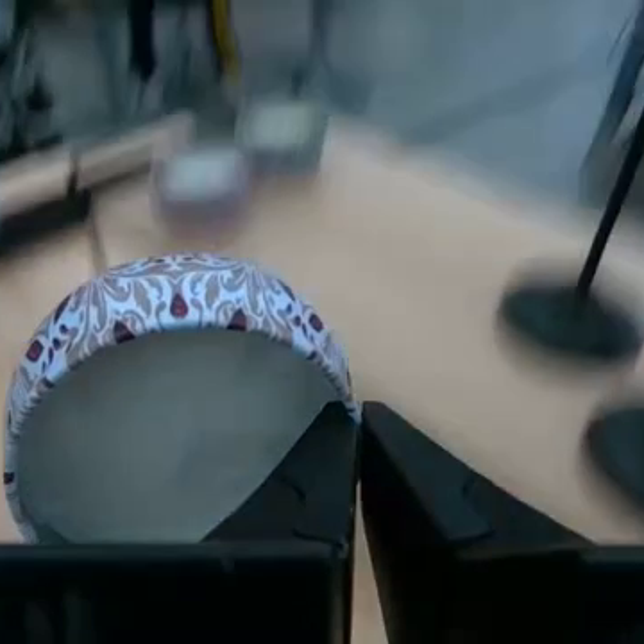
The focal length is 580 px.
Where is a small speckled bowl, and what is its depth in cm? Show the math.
Pixel: (181, 369)
Edge pixels: (10, 510), (296, 295)
Span in the image = √((296 − 10)² + (510 − 295)²) = 358 px
Real span ≈ 5.9 cm
Depth = focal length × real span / span in the image = 580 × 5.9 / 358 = 9.6 cm
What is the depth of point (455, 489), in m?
0.070
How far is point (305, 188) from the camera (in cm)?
38.1
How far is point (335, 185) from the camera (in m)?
0.384
